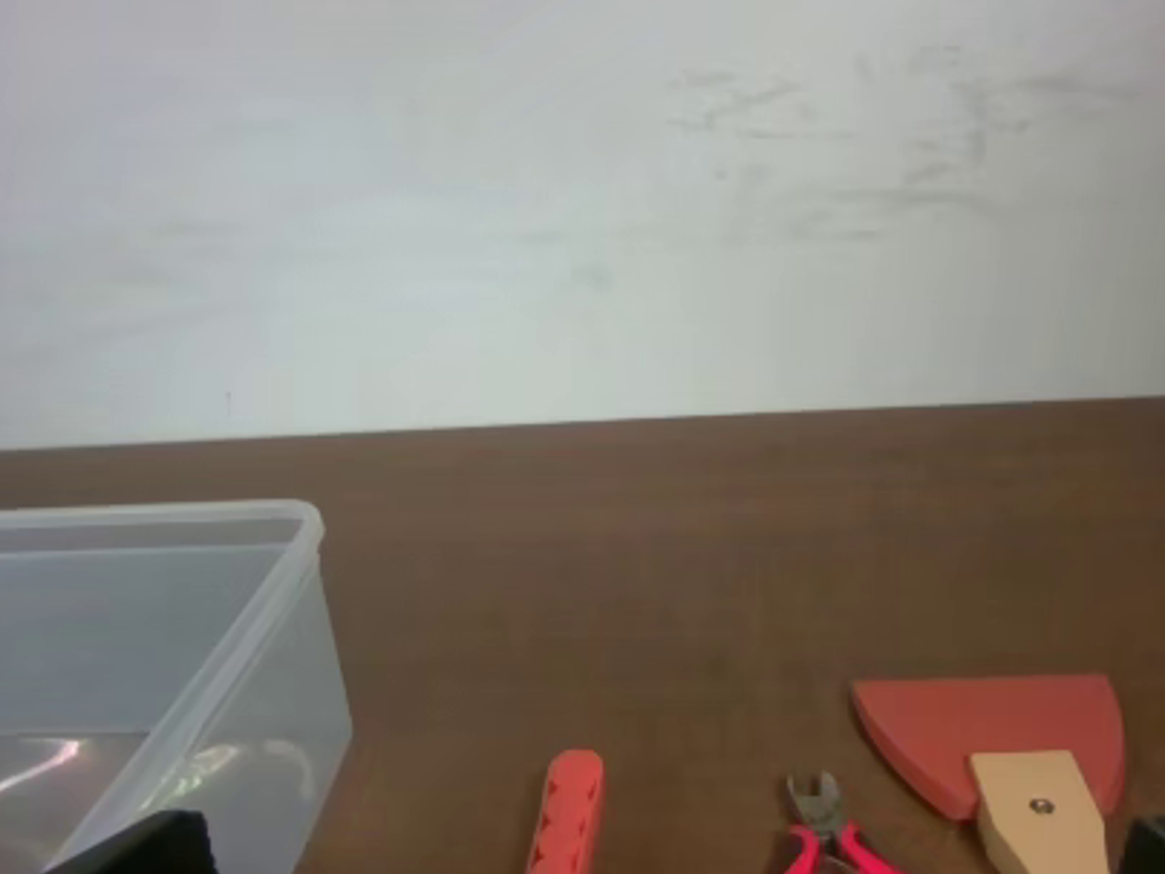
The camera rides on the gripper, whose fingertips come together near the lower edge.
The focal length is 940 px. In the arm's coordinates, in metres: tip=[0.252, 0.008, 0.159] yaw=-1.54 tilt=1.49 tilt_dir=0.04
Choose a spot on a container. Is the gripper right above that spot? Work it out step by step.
Container: at (33, 676)
Spot straight below the gripper: below the picture
Offset right in the picture ≈ -0.267 m
Offset up in the picture ≈ 0.231 m
Picture right, in the arm's axes = (cos(yaw), sin(yaw)) = (cos(-1.54), sin(-1.54)) = (0.031, -1.000)
Picture up, in the arm's axes = (-sin(yaw), cos(yaw)) = (1.000, 0.031)
Move = offset right * picture right + offset up * picture up = -0.267 * (0.031, -1.000) + 0.231 * (1.000, 0.031) = (0.223, 0.274) m
Target = tip + move = (0.252, 0.008) + (0.223, 0.274) = (0.475, 0.282) m
Length of the move = sqrt(0.223^2 + 0.274^2) = 0.353 m
Lined up (within 0.02 m)? 0.353 >= 0.02, so no
